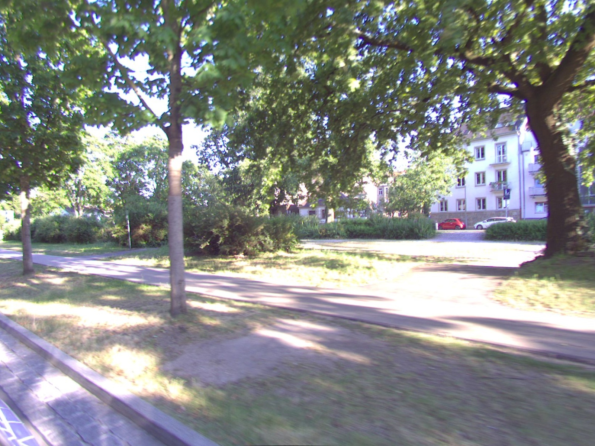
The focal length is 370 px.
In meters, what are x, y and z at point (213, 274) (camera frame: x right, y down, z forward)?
(-2.33, 1.39, 10.29)

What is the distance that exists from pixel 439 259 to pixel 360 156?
6.19 meters

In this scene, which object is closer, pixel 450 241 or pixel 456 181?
pixel 450 241

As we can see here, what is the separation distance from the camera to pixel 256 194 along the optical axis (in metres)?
11.1

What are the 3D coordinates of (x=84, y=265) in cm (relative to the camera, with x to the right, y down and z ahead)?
(-784, 154, 1352)

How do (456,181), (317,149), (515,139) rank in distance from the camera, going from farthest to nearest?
(456,181) > (515,139) > (317,149)

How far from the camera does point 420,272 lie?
8.40 m

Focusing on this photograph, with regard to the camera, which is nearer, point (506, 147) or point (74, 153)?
point (74, 153)

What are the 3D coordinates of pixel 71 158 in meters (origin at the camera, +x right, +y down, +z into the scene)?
(-6.86, -1.89, 11.11)

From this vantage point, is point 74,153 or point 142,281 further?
point 74,153

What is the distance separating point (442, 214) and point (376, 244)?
3067 centimetres

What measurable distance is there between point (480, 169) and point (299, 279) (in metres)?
48.0

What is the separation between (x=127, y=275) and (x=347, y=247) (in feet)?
55.3

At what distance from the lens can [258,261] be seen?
37.6ft

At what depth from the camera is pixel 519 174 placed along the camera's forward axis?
46.0 metres

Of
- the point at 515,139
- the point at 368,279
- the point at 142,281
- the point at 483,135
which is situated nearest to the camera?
the point at 368,279

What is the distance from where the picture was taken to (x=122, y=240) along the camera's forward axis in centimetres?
1951

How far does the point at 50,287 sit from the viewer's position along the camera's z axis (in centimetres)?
861

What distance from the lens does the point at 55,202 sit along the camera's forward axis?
2851 inches

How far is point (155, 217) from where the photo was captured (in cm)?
1984

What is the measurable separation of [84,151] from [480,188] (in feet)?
161

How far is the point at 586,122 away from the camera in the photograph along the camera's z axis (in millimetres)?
9142

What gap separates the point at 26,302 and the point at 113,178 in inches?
2968
